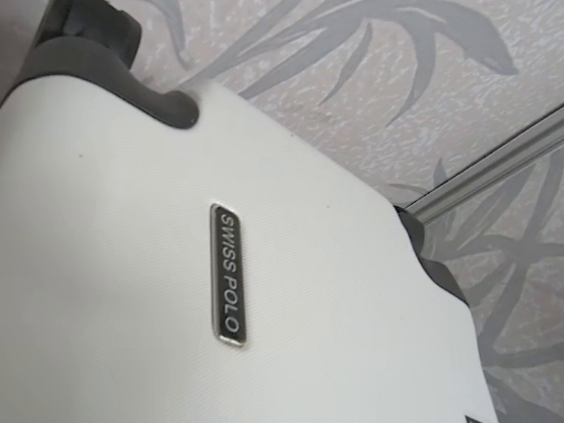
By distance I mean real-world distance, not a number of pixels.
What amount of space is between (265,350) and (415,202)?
2.395 feet

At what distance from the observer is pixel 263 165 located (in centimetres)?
26.9

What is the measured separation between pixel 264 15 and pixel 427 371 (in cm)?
29.7

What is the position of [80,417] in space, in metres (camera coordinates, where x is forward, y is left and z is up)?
(0.133, 0.059, -0.056)

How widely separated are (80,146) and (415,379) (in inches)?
7.75

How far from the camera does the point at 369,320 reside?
0.27m

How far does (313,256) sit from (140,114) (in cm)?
10.8

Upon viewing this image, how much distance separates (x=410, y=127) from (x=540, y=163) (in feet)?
0.77

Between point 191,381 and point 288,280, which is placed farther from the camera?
point 288,280

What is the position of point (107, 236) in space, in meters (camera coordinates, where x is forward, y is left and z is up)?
(0.172, 0.063, -0.008)

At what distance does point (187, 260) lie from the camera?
0.20 m

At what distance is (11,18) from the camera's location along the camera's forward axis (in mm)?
337

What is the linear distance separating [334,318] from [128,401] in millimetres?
124

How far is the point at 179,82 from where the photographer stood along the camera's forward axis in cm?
45.8

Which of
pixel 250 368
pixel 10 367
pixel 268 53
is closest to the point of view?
pixel 10 367

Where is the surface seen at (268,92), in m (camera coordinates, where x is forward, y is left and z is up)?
(0.527, 0.019, 0.109)

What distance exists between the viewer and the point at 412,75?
60.2 centimetres

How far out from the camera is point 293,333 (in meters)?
0.22

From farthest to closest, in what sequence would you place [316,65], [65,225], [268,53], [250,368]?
[316,65], [268,53], [250,368], [65,225]

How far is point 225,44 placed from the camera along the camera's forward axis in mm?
448

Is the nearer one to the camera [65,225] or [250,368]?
[65,225]

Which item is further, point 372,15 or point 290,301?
point 372,15

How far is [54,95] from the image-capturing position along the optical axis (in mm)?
189
